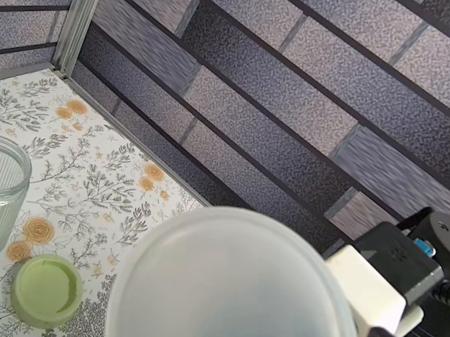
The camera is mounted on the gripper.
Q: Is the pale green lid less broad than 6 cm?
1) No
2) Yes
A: 1) No
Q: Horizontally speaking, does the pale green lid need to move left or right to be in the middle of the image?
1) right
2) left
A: 1) right
